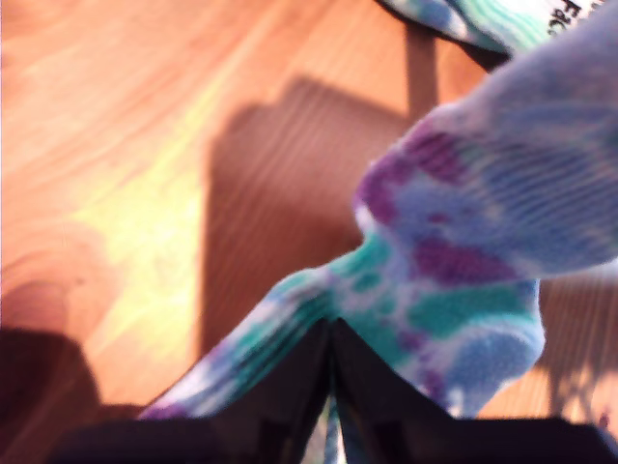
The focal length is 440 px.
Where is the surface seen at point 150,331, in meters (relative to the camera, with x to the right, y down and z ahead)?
(-0.045, 0.024, 0.117)

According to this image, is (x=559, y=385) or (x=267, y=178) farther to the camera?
(x=559, y=385)

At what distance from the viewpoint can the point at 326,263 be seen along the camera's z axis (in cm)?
14.3

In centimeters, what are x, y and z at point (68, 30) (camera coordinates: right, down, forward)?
(-6.8, -5.7, 11.8)

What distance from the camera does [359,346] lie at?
11.0 centimetres

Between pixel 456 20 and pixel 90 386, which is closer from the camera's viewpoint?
pixel 90 386

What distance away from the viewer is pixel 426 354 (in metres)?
0.132

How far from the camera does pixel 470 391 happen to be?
0.443ft

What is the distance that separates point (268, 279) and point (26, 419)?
0.224 feet

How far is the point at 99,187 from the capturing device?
116mm

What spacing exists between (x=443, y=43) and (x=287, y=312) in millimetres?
133

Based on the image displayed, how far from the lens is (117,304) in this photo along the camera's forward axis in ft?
0.374

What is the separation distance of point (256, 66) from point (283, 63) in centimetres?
1.0

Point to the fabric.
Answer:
(455, 252)

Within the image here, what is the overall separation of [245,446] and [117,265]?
78 mm

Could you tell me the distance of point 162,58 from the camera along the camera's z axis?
12.8 centimetres

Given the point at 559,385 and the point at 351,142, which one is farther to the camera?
the point at 559,385

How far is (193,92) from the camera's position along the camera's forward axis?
13.1 cm
